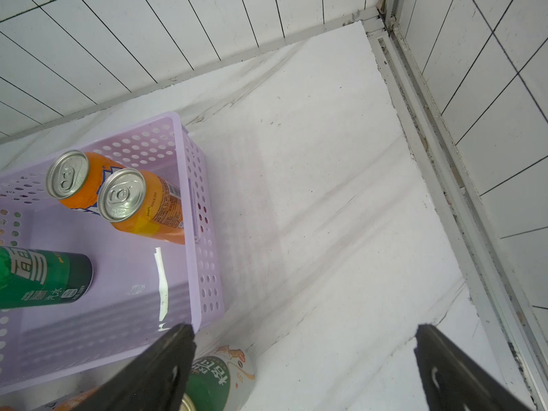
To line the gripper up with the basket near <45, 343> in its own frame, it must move 8.5 inches down.
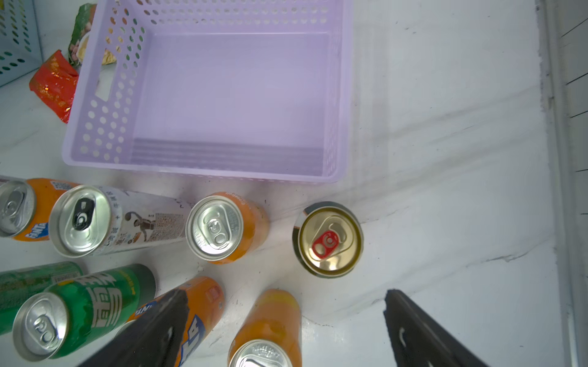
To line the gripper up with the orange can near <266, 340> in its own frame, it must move 3.8 inches down.
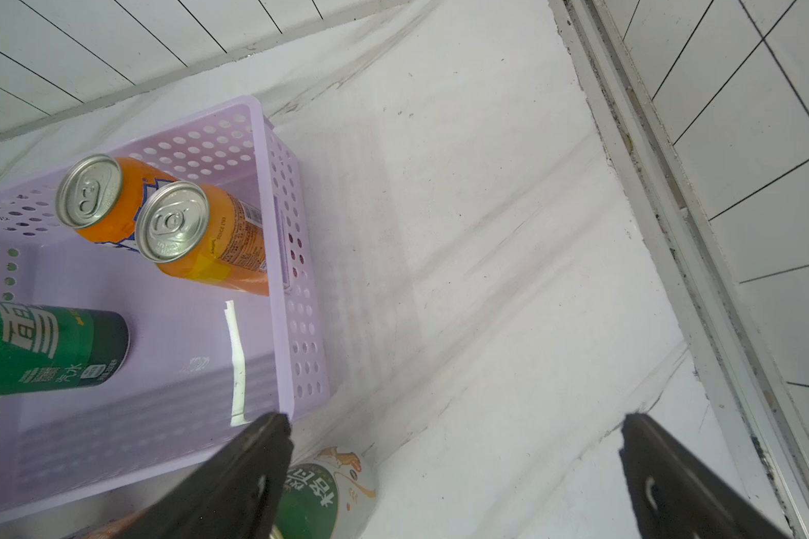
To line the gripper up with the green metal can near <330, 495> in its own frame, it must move 5.7 inches down.
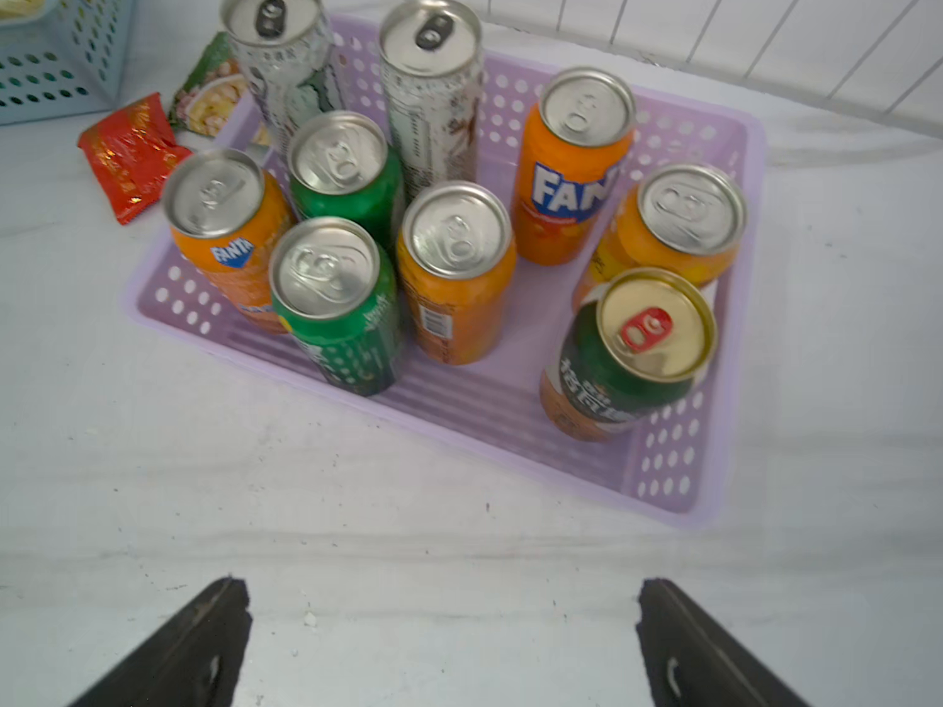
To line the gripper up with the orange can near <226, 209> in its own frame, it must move 2.1 inches up.
